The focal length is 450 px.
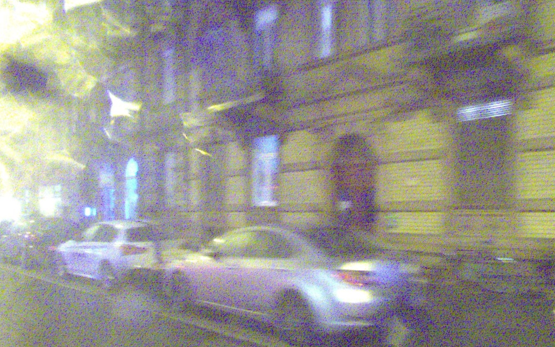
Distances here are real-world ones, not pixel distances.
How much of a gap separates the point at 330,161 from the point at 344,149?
1.91 ft

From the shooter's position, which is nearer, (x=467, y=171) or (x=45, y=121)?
(x=467, y=171)

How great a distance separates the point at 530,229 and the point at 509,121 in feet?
6.62

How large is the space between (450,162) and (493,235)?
1.67 m

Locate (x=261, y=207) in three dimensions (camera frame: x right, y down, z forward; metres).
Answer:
(-0.45, 0.97, 13.14)

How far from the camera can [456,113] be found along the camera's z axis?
9000 mm

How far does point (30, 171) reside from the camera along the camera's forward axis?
94.2 ft

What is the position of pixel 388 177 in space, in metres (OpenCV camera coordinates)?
(2.51, 0.08, 9.97)

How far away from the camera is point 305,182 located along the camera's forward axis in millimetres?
11933

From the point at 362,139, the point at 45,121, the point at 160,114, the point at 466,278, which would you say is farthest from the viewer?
the point at 45,121

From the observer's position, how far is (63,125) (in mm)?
25281

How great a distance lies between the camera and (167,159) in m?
17.8

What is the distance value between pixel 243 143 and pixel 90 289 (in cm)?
596

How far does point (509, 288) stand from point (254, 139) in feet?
27.8

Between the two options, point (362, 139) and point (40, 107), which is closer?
point (362, 139)

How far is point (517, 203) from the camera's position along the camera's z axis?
7820 millimetres

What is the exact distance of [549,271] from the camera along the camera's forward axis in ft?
23.8

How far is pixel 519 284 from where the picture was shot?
7400 millimetres

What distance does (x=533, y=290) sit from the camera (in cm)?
734

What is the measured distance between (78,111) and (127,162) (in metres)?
5.69

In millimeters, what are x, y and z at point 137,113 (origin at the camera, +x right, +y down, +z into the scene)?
(-5469, -2286, 18884)

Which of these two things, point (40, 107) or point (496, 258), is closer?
point (496, 258)

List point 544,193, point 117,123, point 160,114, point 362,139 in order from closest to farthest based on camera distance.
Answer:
point 544,193 → point 362,139 → point 160,114 → point 117,123
